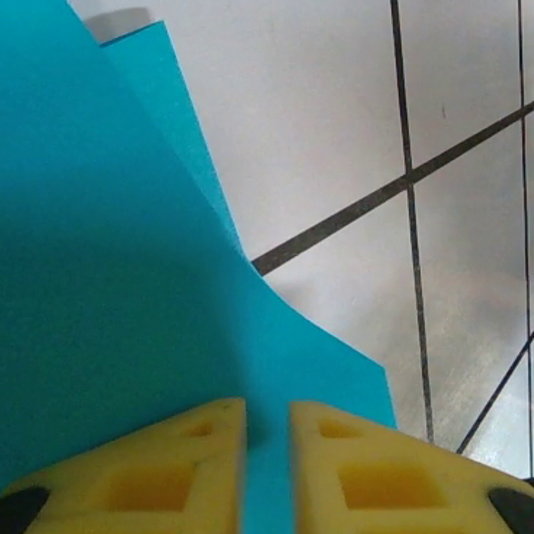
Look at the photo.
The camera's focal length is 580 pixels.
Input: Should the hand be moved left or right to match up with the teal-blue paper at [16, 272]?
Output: Pretty sure it's left.
